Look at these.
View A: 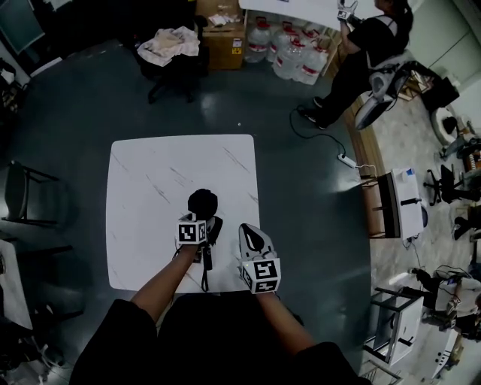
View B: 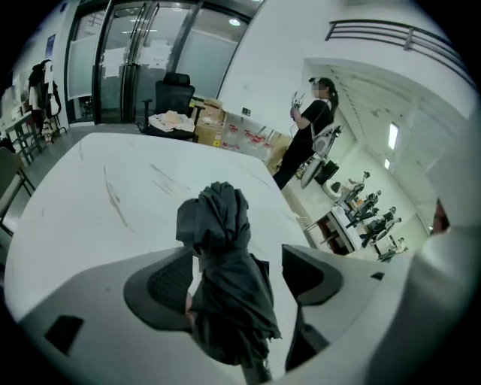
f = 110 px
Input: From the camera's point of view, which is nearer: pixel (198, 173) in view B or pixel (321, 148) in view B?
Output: Pixel (198, 173) in view B
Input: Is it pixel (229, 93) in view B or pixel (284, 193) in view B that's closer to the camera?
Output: Pixel (229, 93) in view B
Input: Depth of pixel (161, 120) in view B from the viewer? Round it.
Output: 0.93 m
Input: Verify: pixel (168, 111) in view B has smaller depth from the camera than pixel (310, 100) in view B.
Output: Yes
